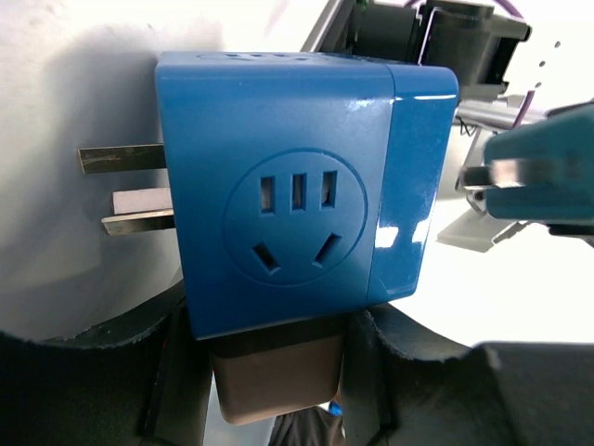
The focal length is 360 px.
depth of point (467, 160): 76 centimetres
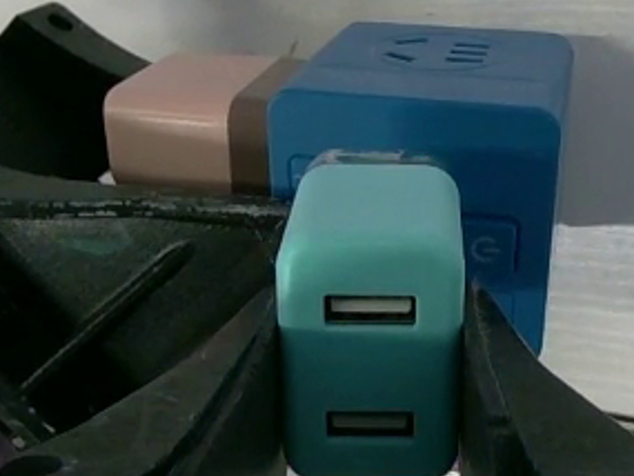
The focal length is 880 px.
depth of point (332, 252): 12 centimetres
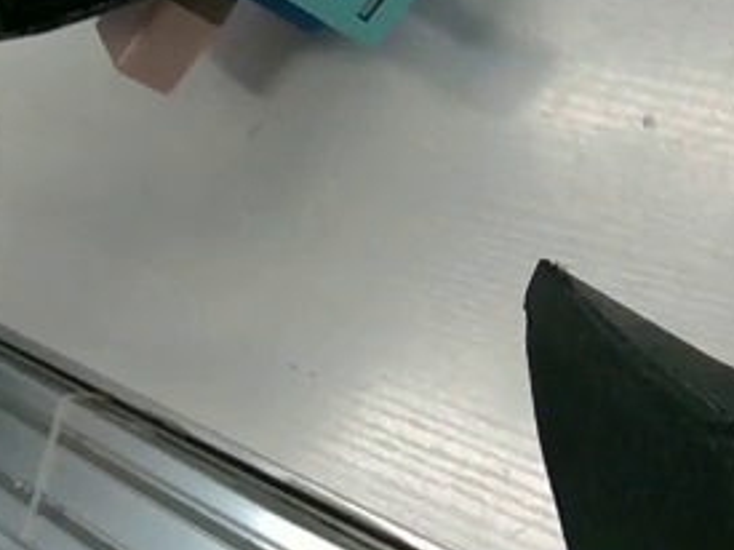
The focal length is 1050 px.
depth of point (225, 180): 39 centimetres
